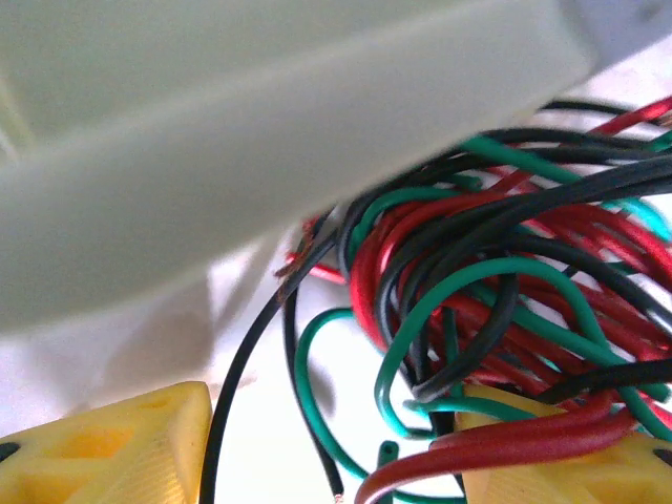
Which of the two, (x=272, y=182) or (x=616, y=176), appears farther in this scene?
(x=272, y=182)

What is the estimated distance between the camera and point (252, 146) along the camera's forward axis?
4.43 inches

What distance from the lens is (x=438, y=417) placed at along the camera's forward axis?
0.091 metres

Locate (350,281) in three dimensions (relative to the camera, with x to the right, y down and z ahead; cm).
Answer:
(0.5, 0.7, 10.7)

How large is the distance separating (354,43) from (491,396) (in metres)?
0.108

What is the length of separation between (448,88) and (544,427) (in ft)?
0.362

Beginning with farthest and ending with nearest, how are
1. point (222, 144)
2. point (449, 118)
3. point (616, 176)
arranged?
point (449, 118), point (222, 144), point (616, 176)

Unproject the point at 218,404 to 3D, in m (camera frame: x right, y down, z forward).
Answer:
(-0.025, 0.034, 0.094)

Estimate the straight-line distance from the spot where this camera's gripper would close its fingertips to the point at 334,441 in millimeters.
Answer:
14

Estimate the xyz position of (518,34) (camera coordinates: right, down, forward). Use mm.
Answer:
(70, -82, 151)

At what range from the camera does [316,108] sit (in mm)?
120

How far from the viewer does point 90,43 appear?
0.103 metres

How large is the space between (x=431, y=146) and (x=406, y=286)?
0.189ft

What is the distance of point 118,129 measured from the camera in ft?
0.335

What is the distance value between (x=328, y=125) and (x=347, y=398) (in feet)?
0.253

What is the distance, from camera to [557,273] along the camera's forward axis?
0.276ft

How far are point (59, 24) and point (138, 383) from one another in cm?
9.0

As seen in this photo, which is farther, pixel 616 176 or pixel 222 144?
pixel 222 144

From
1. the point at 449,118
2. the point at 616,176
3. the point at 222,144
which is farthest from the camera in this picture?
the point at 449,118

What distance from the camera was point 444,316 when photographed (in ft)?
0.306

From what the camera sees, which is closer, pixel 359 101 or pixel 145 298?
pixel 145 298

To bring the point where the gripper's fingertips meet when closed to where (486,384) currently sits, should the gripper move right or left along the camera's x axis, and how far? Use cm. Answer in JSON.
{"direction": "right", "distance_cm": 3.6}

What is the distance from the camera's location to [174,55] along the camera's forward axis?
110 millimetres

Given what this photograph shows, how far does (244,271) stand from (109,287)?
0.032 meters

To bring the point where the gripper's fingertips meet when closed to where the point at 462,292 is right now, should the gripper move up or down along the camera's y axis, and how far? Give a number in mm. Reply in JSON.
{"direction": "up", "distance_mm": 26}

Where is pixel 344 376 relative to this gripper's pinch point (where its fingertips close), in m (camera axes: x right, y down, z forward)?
(0.003, -0.002, 0.018)

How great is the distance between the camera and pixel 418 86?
133mm
